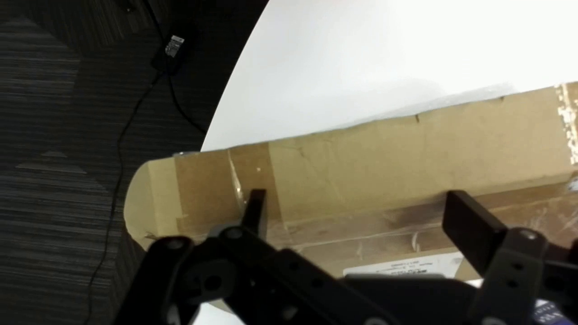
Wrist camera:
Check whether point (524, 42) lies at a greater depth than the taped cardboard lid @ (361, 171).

yes

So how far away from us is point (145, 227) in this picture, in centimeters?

approx. 16.5 cm

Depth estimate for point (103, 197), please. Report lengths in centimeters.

approx. 113.8 cm

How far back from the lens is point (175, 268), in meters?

approx. 0.096 m

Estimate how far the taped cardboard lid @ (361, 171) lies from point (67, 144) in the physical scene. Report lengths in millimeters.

approx. 1328 mm

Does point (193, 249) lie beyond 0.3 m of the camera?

no

